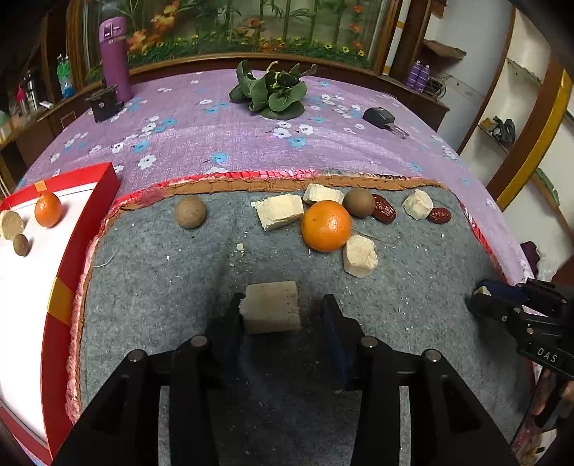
[request] how far between the grey mat at (151,287) and pixel (383,321)
(A) 293 millimeters (B) 149 millimeters (C) 575 millimeters (D) 1128 millimeters
[reply] B
[request] Is pixel (323,224) less than 200 millimeters from the camera?
(A) No (B) Yes
[reply] B
[request] At what distance from the camera does pixel (458,357) appear?
(A) 64 millimeters (B) 114 millimeters (C) 36 millimeters
[reply] B
